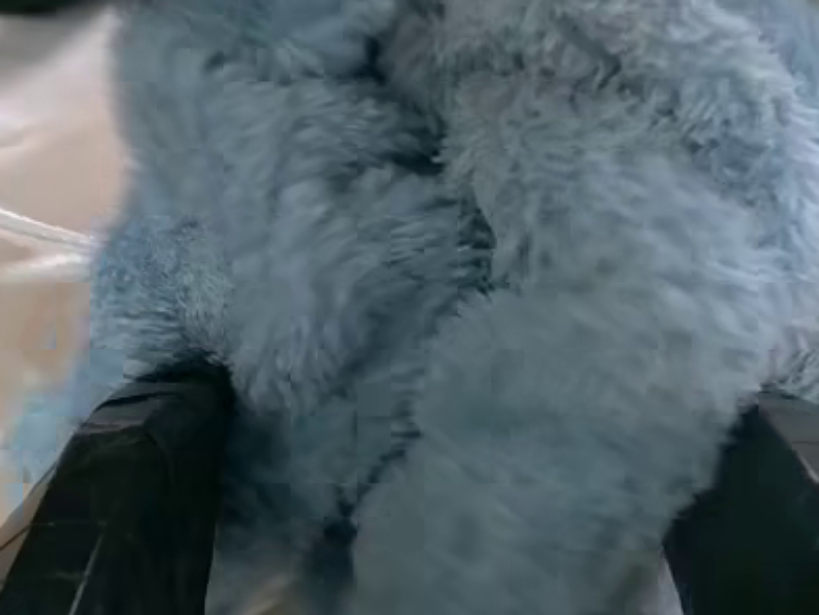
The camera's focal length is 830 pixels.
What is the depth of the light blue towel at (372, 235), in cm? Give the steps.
True size ≈ 7.4 cm
Edge pixels: (124, 29), (690, 498)
Size in pixels = sqrt((690 - 124)^2 + (498 - 29)^2) = 735 px
Depth = focal length * true size / size in pixels = 830 * 7.4 / 735 = 8.4 cm
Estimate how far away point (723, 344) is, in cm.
7.0
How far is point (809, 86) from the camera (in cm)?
8.6
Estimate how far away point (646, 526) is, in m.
0.074
